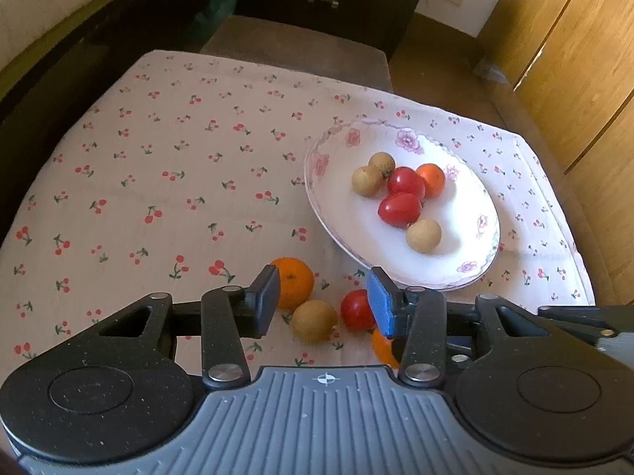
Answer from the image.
Please give distance of the white floral plate near (464, 210) from the brown fruit near (313, 321). (in m) A rough figure will do. 0.19m.
The cherry-print cloth near (174, 188) and the round red tomato near (402, 180): distance (m)? A rough figure will do. 0.19m.
In this image, is the brown fruit near (313, 321) narrower than 0.05m? Yes.
